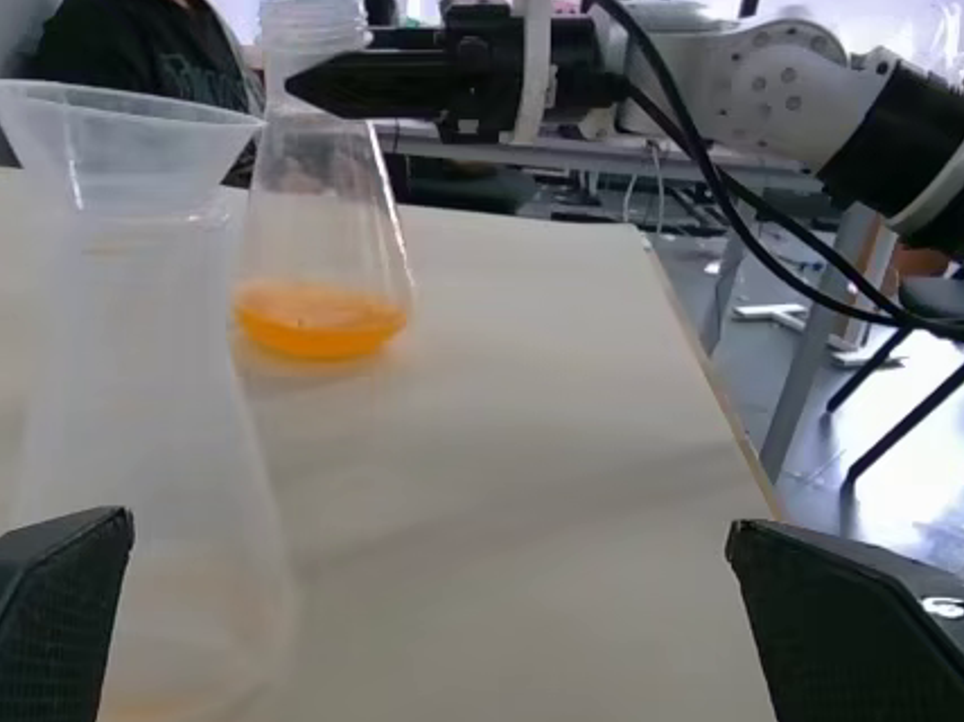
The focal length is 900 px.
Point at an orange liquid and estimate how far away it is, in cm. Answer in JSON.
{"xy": [312, 321], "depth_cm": 43.8}
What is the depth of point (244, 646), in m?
0.259
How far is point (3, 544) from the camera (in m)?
0.085
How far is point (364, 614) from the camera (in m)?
0.276
